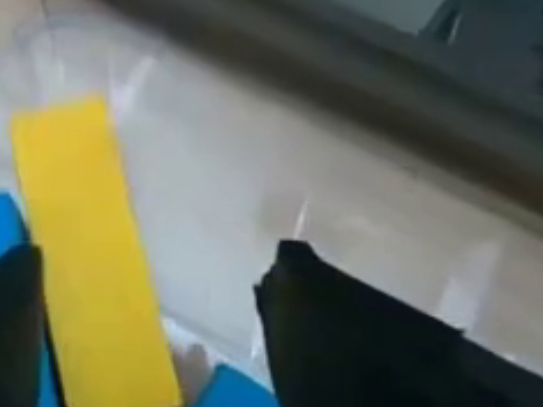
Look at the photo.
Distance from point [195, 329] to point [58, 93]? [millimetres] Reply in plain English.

Just about 71 millimetres.

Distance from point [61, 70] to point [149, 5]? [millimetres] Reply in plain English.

Just about 30 millimetres.

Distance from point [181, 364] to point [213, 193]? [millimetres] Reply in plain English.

Just about 43 millimetres.

